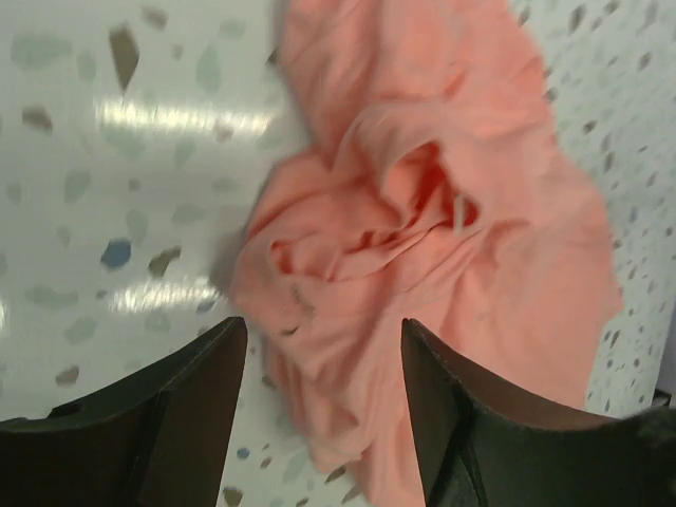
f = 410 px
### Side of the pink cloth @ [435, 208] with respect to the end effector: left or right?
Right

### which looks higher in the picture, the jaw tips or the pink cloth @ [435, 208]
The pink cloth @ [435, 208]

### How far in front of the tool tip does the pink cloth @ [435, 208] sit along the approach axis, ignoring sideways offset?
0.096m

